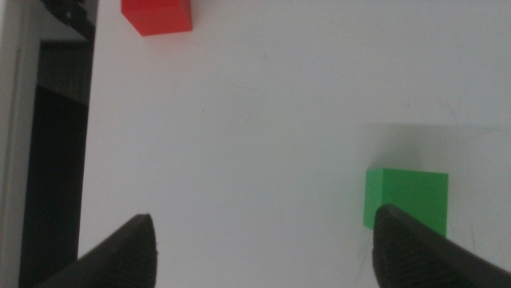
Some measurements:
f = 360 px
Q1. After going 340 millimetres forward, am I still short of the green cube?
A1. no

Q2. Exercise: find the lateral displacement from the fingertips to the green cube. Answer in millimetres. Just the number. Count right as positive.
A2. 113

